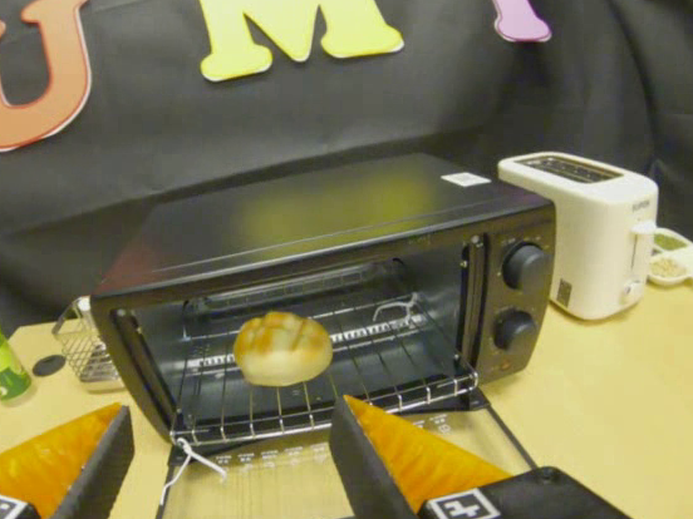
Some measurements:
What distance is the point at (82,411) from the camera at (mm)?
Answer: 348 millimeters
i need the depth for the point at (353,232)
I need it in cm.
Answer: 26.1 centimeters
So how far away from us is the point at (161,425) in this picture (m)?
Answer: 0.271 meters
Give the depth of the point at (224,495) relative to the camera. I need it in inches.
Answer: 10.2 inches
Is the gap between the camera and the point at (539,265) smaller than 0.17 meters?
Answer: no
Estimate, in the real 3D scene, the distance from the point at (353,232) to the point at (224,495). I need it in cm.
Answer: 24.6 centimeters
